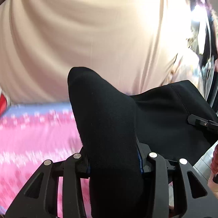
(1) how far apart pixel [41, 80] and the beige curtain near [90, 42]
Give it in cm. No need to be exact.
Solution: ~33 cm
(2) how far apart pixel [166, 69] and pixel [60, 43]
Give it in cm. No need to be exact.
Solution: ~80 cm
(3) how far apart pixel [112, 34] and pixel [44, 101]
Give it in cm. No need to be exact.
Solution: ~57 cm
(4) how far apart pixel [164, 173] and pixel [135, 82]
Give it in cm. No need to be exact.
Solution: ~74 cm
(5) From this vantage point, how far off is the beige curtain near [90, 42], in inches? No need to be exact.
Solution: ~17 in
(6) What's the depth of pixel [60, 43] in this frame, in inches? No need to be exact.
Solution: ~15 in
